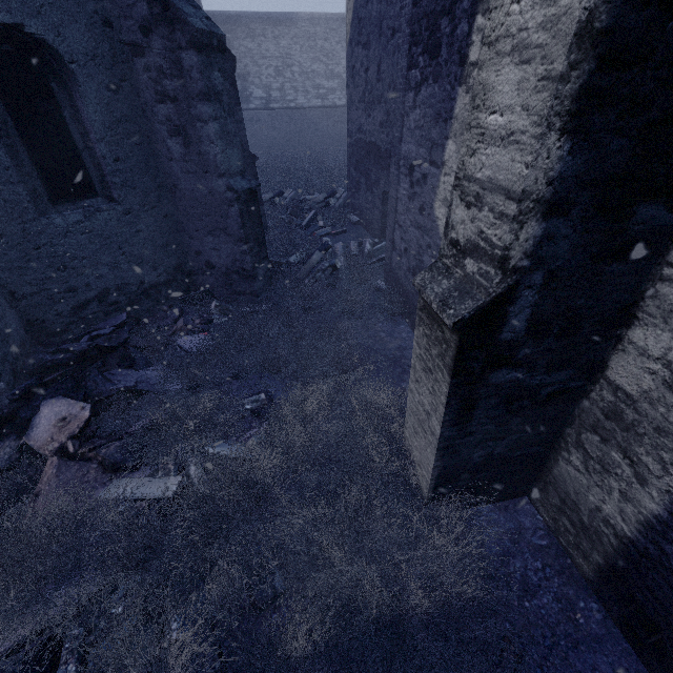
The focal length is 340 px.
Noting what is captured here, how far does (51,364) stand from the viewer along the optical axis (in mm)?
4160

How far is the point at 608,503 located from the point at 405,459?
1580mm

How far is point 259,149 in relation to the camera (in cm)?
2694

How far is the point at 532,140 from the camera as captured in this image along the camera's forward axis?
1.44 m

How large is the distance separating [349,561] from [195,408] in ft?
8.01

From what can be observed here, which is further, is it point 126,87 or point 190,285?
point 190,285

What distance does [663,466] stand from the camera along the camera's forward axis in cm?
208

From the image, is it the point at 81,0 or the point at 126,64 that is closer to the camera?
the point at 81,0

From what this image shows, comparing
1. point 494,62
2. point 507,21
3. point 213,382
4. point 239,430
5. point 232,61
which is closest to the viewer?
point 507,21

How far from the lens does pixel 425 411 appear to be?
2723mm

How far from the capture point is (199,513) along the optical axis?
283 centimetres

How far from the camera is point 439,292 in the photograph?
214 cm

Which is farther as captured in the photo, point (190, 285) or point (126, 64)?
point (190, 285)

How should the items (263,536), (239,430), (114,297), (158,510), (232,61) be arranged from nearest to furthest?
(263,536)
(158,510)
(239,430)
(114,297)
(232,61)

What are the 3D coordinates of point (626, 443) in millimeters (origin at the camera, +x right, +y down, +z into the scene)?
(1977, 729, 2297)

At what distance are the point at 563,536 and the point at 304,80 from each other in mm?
32166

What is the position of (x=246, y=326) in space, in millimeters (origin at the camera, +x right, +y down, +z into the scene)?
(-1498, -166, 5605)

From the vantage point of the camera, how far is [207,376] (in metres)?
4.60

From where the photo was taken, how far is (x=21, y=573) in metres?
2.54

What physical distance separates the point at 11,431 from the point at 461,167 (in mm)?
5026

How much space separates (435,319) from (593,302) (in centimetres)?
93

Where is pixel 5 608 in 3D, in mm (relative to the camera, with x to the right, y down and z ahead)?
(-2426, 1994, 2469)

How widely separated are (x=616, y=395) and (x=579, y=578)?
5.61ft
